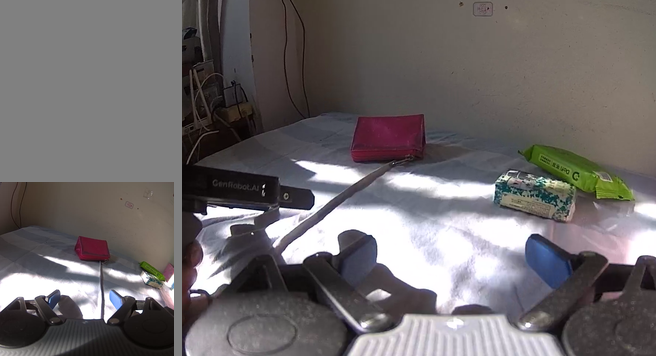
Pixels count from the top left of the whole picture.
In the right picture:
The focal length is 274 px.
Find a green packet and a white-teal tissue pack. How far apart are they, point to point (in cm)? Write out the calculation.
Green packet: pixel (577, 172), depth ≈ 26.5 cm
White-teal tissue pack: pixel (535, 195), depth ≈ 24.1 cm
Gap across the image ≈ 5.8 cm
Depth gap = 26.5 - 24.1 = 2.4 cm
Total distance = √(gap across the image² + depth gap²) = √(5.8² + 2.4²) = 6.3 cm
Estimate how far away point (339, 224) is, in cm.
23.3
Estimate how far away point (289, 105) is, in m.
0.667
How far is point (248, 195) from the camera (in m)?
0.139
